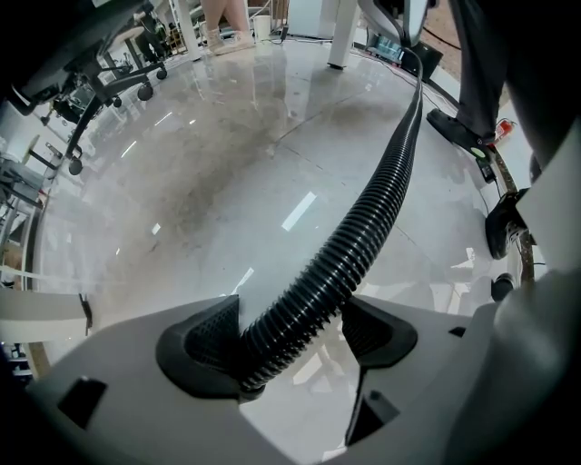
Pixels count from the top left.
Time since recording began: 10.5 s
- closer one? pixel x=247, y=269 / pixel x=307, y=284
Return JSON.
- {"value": "pixel x=307, y=284"}
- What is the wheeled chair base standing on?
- The wheeled chair base is standing on the shiny floor.
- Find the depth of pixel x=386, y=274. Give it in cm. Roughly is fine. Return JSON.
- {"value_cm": 11}
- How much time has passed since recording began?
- 10.5 seconds have passed since recording began.
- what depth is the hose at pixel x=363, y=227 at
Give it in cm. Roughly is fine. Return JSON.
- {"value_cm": 10}
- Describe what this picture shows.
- A wide-angle view from a gripper holding a black ribbed hose above a shiny pale floor, with a wheeled chair base on the left and a person's legs and shoes on the right.
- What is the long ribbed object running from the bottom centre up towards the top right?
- A black corrugated hose
